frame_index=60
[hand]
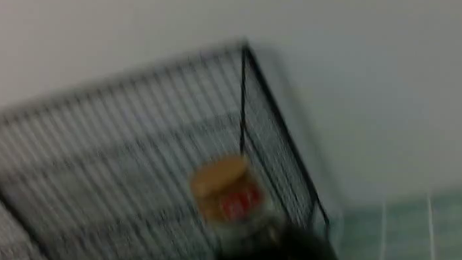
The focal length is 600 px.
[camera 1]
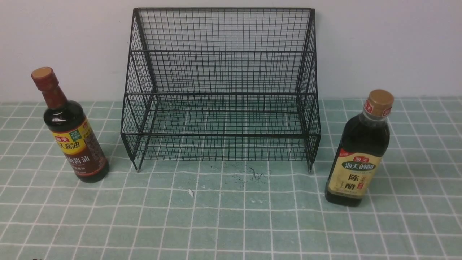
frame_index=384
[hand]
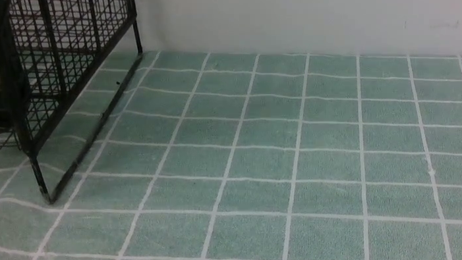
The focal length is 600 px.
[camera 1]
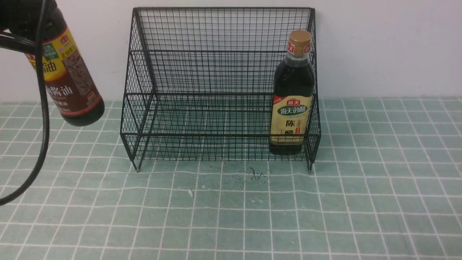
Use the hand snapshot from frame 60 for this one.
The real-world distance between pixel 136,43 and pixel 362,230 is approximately 11.2 inches.
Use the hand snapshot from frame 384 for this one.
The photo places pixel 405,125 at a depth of 17.8 inches.
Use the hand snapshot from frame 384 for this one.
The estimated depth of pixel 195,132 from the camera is 18.3 inches.
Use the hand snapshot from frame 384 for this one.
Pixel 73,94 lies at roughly 17.2 inches from the camera.
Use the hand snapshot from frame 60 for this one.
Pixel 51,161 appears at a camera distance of 27.6 inches.
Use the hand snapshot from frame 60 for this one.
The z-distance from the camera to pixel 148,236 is 28.5 inches.
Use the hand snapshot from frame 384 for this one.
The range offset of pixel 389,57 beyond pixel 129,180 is 5.3 inches.
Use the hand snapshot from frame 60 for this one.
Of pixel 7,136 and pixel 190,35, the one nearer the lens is pixel 190,35.
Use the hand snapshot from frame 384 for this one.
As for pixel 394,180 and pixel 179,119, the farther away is pixel 179,119.
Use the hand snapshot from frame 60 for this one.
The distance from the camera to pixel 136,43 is 23.3 inches.
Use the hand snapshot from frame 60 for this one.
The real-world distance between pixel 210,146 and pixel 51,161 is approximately 7.4 inches.
